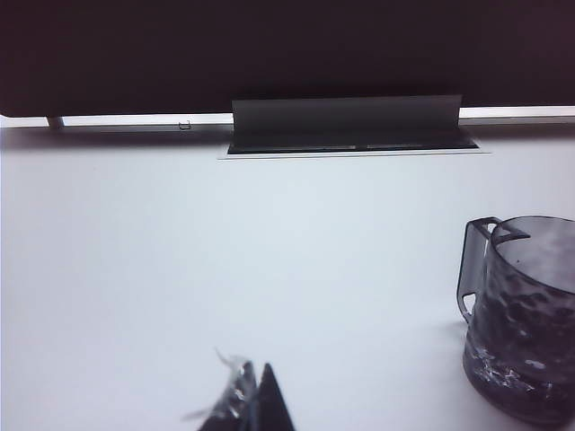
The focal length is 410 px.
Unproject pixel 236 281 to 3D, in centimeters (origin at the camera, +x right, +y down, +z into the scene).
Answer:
(-5.1, 5.7, 35.5)

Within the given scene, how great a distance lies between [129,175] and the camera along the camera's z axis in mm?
548

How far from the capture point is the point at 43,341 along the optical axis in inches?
11.83

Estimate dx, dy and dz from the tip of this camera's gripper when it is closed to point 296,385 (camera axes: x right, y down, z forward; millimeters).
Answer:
(10, 71, 169)

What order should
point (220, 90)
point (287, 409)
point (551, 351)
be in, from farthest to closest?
point (220, 90)
point (287, 409)
point (551, 351)

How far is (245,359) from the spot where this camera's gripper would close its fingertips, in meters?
0.199

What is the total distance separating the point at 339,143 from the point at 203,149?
20.8 centimetres

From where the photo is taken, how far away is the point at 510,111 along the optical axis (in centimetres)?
71.0

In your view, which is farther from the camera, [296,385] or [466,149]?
[466,149]

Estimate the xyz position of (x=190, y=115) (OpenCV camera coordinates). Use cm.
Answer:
(-17.9, -17.3, 69.6)

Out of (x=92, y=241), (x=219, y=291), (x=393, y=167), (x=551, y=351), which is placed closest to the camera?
(x=551, y=351)

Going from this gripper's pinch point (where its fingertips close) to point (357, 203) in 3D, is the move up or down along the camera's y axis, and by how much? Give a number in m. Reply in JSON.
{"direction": "up", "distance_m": 0.053}

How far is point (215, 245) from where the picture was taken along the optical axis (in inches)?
15.84

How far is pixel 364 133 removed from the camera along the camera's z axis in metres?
0.658

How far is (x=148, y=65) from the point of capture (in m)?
0.642

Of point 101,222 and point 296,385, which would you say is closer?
point 296,385

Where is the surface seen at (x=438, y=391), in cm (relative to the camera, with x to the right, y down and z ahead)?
(9.0, 11.1, 25.8)

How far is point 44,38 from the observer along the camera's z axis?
0.619m

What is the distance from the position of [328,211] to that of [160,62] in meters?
0.388

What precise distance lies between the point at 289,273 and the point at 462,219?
0.662 feet

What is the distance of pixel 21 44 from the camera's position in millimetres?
624

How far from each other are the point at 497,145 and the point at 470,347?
1.454 feet

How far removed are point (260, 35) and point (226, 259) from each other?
0.393m

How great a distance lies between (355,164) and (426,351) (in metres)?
0.323

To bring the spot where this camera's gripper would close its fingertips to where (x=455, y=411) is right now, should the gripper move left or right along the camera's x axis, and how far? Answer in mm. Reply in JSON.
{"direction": "right", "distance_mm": 106}

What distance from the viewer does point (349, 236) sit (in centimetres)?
41.0
